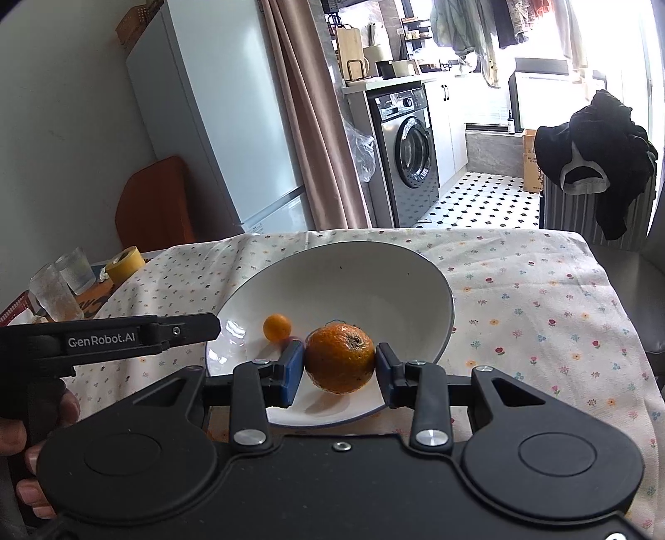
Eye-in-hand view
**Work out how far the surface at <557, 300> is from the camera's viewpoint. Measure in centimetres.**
23 centimetres

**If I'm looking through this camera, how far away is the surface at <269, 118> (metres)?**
0.98 metres

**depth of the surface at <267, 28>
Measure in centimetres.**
84 centimetres

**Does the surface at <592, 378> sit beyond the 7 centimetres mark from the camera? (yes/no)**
yes

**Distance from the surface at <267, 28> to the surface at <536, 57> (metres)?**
1.95 metres

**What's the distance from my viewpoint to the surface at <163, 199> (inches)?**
38 inches

